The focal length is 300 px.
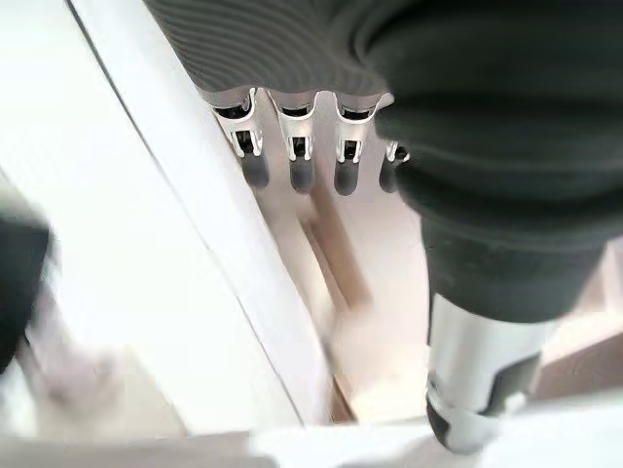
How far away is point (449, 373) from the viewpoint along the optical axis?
84mm

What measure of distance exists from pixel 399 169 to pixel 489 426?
0.248 ft

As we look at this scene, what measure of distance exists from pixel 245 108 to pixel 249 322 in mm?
790

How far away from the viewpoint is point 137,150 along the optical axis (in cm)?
68.6

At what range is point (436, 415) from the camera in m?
0.094

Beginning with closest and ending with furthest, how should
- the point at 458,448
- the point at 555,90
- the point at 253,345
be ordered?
the point at 555,90
the point at 458,448
the point at 253,345

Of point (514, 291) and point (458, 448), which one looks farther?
point (458, 448)

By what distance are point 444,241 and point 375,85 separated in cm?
4.3

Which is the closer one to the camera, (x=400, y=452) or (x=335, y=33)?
(x=335, y=33)

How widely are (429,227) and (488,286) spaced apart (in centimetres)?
1.8

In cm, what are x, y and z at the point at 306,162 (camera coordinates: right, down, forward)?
(-0.7, -5.2, 17.4)

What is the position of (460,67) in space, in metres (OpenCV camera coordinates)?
(0.023, -0.030, 0.049)

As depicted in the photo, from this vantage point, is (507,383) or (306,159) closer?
(507,383)

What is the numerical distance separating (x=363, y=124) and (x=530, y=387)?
0.124 meters

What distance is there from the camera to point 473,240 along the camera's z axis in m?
0.062

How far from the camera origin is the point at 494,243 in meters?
0.060

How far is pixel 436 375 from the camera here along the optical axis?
3.49 inches

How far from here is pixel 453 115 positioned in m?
0.053

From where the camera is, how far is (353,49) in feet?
0.199

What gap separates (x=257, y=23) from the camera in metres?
0.066

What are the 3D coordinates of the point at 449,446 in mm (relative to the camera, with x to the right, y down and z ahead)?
(41, 60, 96)

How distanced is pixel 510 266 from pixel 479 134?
0.028m

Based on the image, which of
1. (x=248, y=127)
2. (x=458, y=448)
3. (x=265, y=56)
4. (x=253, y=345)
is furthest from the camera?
(x=253, y=345)
